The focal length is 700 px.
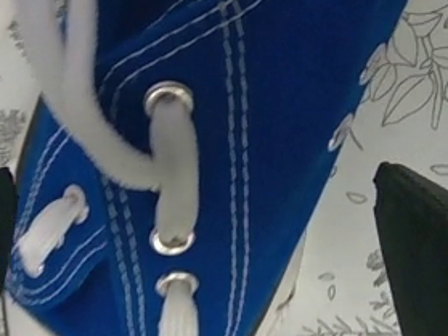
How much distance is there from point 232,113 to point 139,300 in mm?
60

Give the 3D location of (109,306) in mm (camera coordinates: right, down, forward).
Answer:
(-30, 36, 187)

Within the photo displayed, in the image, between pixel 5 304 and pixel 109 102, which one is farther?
pixel 5 304

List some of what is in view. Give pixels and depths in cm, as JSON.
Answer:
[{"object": "shoe", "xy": [281, 8], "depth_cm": 11.7}]

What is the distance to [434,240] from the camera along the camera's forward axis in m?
0.12

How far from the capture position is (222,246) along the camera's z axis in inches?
6.03

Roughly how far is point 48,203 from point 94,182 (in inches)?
0.97

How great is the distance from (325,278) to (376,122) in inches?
2.15

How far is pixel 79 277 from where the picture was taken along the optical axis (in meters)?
0.19

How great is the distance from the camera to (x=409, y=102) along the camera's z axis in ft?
0.58

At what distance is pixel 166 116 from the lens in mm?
127

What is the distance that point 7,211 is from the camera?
0.14 metres

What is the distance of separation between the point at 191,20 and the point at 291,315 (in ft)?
0.42

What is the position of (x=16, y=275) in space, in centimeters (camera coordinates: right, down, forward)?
(-6.0, 3.1, 20.3)

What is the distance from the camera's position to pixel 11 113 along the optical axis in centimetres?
22.4

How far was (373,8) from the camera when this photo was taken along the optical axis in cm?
12.0
